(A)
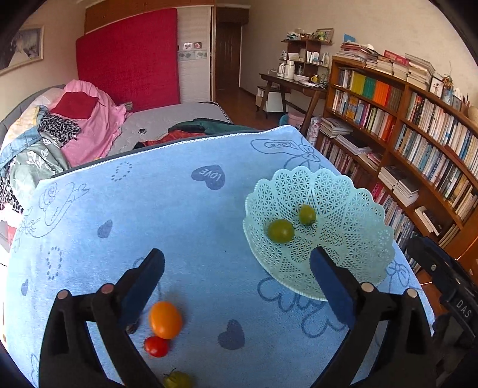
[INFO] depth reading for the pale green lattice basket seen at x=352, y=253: 22.5cm
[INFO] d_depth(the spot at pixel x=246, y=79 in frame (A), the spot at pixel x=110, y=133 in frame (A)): 278.8cm
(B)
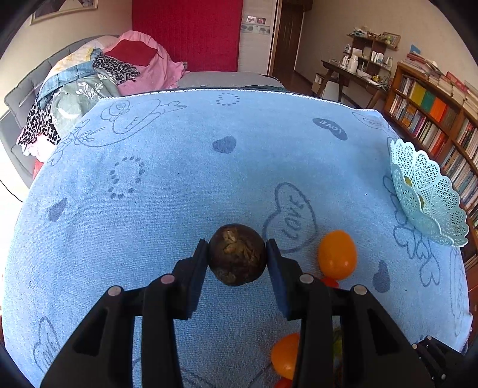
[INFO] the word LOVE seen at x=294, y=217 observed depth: 17.7cm
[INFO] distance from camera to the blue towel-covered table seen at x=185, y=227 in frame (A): 26.6cm
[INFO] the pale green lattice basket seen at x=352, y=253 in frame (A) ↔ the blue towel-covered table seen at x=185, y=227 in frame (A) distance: 25.6cm
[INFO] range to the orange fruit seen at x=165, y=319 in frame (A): 14.8cm
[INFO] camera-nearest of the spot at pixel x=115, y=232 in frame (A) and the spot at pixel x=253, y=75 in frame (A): the spot at pixel x=115, y=232 in frame (A)
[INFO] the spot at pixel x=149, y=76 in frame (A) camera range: 211.5cm
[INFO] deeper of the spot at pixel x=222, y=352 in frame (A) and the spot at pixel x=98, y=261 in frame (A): the spot at pixel x=98, y=261 in frame (A)
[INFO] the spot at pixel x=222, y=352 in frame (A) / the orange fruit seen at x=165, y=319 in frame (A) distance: 7.3cm
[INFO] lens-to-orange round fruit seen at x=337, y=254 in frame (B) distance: 12.7cm
